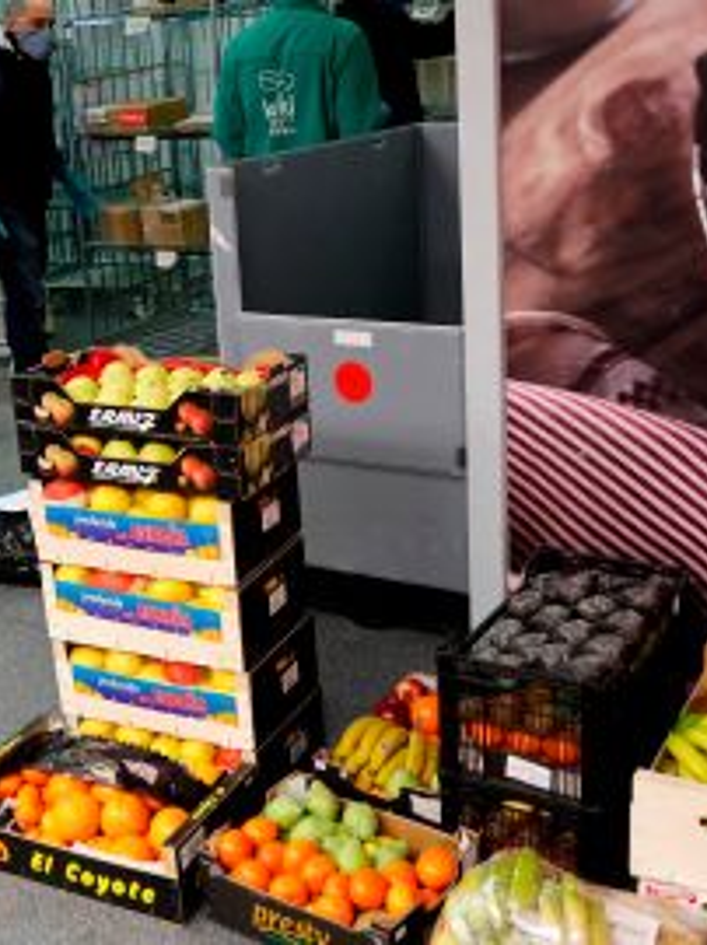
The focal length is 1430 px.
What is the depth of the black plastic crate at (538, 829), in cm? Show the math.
Opposite edges: (442, 811), (628, 844)
Actual size ≈ 34.6 cm
Size in pixels = √((628 - 442)² + (844 - 811)²) = 189 px
Distance from the camera = focal length × actual size / size in pixels = 1430 × 34.6 / 189 = 261.8 cm
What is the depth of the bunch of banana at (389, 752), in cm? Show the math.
Opposite edges: (328, 757), (438, 757)
Actual size ≈ 22.8 cm
Size in pixels = 438 - 328 = 110 px
Distance from the camera = focal length × actual size / size in pixels = 1430 × 22.8 / 110 = 296.4 cm
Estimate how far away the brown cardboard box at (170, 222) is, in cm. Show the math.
Opposite edges: (141, 225), (208, 225)
Actual size ≈ 30.8 cm
Size in pixels = 208 - 141 = 67 px
Distance from the camera = focal length × actual size / size in pixels = 1430 × 30.8 / 67 = 657.4 cm
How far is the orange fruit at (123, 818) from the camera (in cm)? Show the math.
Opposite edges: (100, 814), (151, 814)
Actual size ≈ 10.1 cm
Size in pixels = 151 - 100 = 51 px
Distance from the camera = focal length × actual size / size in pixels = 1430 × 10.1 / 51 = 283.2 cm
